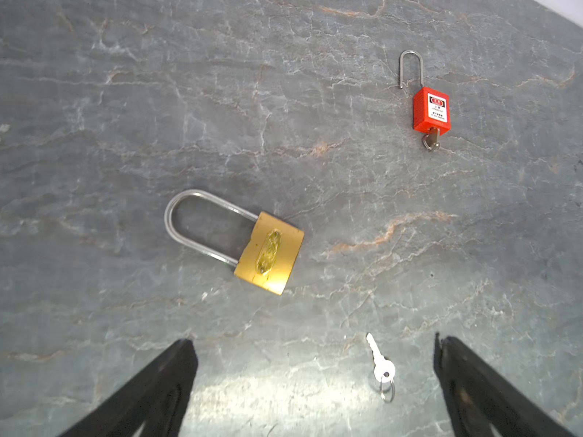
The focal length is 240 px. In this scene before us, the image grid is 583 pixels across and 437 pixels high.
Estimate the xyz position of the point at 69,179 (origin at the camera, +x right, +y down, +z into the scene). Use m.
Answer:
(-0.174, -0.029, 0.208)

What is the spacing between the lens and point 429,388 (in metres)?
0.24

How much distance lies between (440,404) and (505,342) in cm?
11.3

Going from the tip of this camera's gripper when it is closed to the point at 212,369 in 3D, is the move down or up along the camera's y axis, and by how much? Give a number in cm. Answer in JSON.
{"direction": "down", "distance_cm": 6.5}

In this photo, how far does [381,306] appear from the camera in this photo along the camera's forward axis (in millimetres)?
247

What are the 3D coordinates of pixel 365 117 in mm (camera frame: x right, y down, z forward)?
(87, -111, 279)

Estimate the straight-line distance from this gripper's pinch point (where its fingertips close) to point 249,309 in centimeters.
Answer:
13.5

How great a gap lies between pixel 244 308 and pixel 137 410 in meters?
0.15

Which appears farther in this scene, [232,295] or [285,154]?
[285,154]

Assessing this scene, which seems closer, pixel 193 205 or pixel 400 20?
pixel 193 205

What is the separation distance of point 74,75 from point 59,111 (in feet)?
0.11

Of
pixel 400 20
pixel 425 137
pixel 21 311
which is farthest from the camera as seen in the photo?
pixel 400 20

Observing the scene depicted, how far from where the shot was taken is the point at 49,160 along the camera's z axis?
20.7 cm

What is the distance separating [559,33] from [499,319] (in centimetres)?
51.1

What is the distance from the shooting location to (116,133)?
0.721ft

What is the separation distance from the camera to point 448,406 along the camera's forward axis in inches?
3.40

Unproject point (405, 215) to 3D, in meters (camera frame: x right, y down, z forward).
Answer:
(0.131, -0.004, 0.271)

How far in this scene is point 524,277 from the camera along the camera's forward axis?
0.30 m

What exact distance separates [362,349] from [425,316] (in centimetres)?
8.1

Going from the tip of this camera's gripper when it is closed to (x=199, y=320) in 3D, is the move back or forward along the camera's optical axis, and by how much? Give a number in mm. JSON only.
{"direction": "forward", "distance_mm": 116}

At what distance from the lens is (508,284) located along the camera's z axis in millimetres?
288

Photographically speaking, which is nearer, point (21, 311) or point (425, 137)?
point (21, 311)

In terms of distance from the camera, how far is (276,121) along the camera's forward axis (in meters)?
0.25

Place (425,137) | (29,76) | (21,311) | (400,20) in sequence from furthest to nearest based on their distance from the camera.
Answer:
1. (400,20)
2. (425,137)
3. (29,76)
4. (21,311)

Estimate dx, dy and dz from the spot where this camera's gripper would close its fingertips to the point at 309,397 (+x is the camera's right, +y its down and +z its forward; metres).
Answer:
(0.010, 0.099, 0.125)

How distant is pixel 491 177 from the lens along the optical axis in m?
0.31

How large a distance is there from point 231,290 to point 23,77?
0.752 feet
